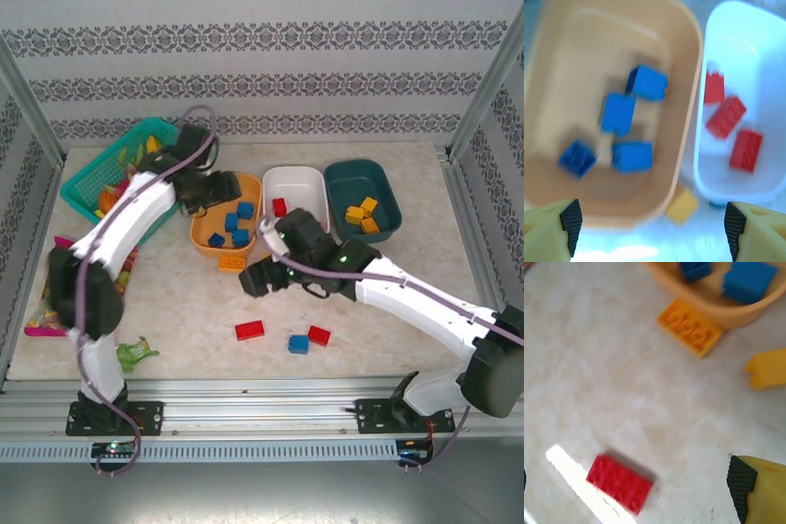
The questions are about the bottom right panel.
Q: Quick one: lateral offset from the jaws to the yellow brick seen at (778, 367)?
A: right: 5.4 in B: left: 5.4 in
A: A: right: 5.4 in
Q: Which horizontal and vertical shift centers the end effector on the orange brick seen at (691, 328)?
A: right: 2.8 in / up: 0.1 in B: left: 2.8 in / up: 0.1 in
A: A: right: 2.8 in / up: 0.1 in
Q: Depth reading at the orange brick seen at (691, 328)?
A: 10.4 in B: 5.1 in
A: A: 10.4 in
Q: Report the distance the yellow brick seen at (778, 367) lies ahead of the fingertips along the gripper's heading.
A: 27.8 in B: 15.9 in C: 9.1 in D: 5.2 in
A: D: 5.2 in
